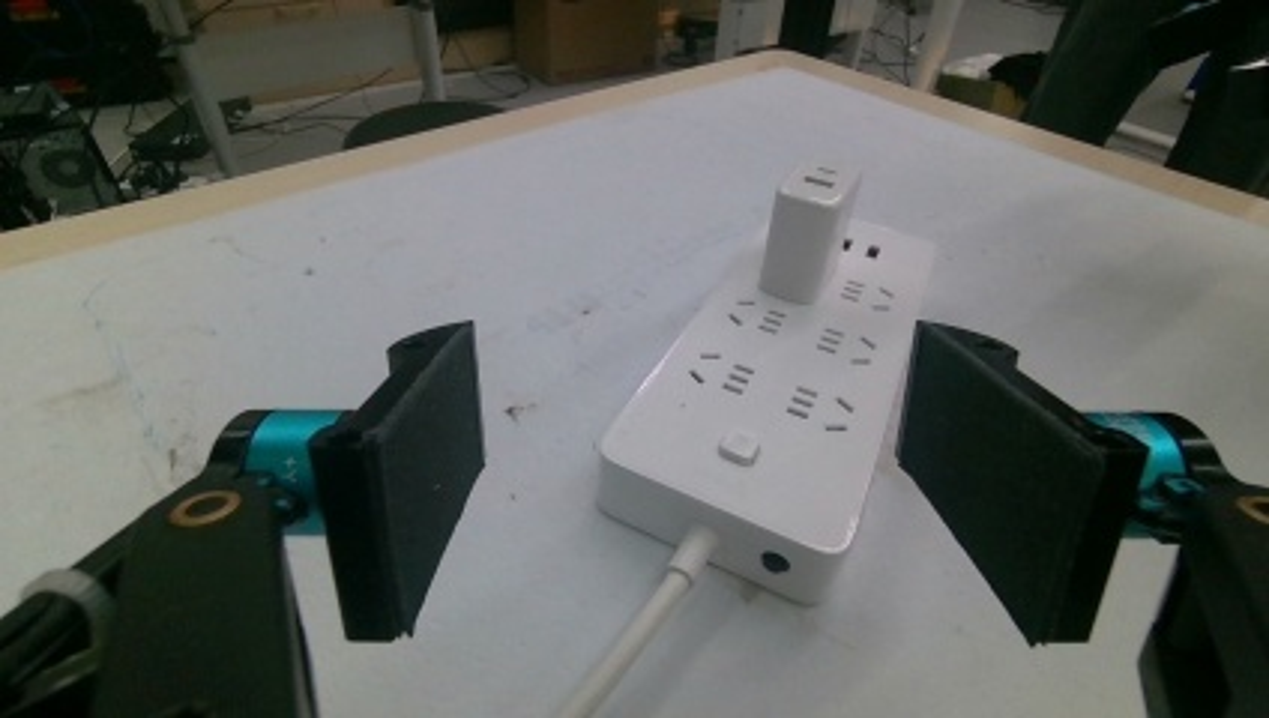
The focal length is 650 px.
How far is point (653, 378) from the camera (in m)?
0.247
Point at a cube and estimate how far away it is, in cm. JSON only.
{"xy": [809, 231], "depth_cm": 26.9}
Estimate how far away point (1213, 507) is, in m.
0.065
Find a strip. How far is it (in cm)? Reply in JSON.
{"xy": [779, 417], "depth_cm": 23.5}
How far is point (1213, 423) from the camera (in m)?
0.288
